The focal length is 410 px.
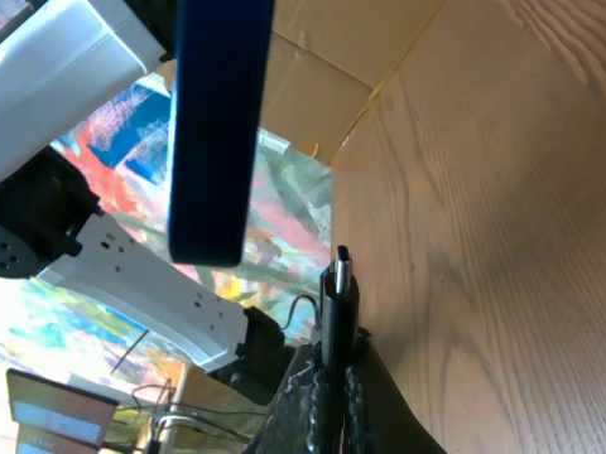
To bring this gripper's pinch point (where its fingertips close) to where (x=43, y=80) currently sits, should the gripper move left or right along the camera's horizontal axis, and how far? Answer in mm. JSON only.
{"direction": "left", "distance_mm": 146}

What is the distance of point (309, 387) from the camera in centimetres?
7.2

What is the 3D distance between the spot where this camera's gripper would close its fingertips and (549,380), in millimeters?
254

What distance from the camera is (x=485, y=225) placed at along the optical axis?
39.1 centimetres

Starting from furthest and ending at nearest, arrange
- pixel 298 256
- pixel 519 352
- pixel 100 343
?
pixel 100 343
pixel 298 256
pixel 519 352

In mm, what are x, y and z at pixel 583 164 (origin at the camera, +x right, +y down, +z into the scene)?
(223, -49, 311)

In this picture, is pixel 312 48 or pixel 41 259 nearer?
pixel 41 259

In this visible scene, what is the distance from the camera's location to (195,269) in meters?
1.257

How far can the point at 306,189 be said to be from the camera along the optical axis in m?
1.035

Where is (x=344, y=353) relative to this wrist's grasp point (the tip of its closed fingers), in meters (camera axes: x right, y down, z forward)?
(0.004, -0.009, -0.012)

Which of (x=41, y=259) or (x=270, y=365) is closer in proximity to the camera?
(x=41, y=259)

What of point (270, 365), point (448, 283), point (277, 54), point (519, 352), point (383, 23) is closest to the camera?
point (519, 352)

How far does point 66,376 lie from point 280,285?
1.037 meters

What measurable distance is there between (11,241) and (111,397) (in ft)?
5.336

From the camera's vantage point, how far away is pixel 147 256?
1.274 feet

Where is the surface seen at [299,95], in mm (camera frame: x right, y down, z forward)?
(-6, -276, 860)

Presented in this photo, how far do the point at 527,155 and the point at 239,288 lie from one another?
1.045 metres

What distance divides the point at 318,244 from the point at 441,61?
63.8 cm

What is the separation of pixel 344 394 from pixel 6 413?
2320 millimetres

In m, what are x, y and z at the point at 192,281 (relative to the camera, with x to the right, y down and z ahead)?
(-0.110, 0.055, 0.416)

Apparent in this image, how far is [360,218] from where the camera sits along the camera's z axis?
0.673 metres

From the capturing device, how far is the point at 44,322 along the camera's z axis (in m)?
1.458

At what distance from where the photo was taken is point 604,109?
0.312 m

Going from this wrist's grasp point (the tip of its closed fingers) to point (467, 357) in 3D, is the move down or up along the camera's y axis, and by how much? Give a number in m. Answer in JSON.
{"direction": "down", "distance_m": 0.079}

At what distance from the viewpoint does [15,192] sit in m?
0.307

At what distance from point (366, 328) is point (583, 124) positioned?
329 mm

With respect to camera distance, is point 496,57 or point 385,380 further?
point 496,57
